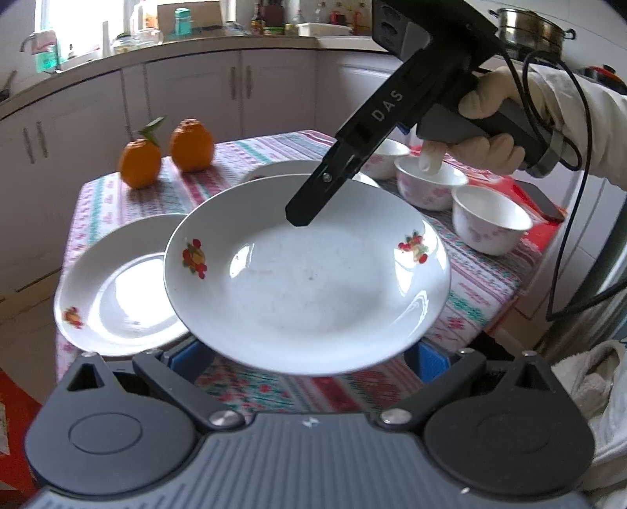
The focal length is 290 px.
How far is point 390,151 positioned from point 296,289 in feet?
1.263

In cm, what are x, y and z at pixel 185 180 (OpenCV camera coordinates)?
(-20.4, -13.6, 43.1)

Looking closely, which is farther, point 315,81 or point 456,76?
point 315,81

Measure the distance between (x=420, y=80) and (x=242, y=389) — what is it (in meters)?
0.216

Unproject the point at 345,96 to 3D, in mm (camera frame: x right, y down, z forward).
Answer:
(141, -693, 1067)

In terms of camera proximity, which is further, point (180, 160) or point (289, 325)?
point (180, 160)

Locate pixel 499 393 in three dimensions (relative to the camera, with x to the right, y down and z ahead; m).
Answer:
(0.051, 0.035, 0.061)

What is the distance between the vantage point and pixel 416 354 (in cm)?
11.6

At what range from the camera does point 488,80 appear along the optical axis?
5.53 inches

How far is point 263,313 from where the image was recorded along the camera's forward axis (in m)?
0.170

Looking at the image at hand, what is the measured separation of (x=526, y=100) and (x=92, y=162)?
116.5 centimetres

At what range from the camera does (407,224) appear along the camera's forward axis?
0.638 feet

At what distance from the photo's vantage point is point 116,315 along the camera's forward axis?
211mm

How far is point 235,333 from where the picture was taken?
0.141 meters

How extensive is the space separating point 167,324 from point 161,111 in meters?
0.981

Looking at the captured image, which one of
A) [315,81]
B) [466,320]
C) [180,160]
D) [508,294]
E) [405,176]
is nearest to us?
[466,320]

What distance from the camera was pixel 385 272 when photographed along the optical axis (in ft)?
0.614

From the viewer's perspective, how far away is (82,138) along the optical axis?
71.1 centimetres

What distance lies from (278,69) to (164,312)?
1.166 metres

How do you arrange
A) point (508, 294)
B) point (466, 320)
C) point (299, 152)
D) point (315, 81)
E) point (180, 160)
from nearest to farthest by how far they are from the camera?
point (466, 320) → point (508, 294) → point (180, 160) → point (299, 152) → point (315, 81)

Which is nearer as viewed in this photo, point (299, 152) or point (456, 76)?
point (456, 76)

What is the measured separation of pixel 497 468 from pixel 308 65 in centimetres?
138.9

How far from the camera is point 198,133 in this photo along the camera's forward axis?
0.419m
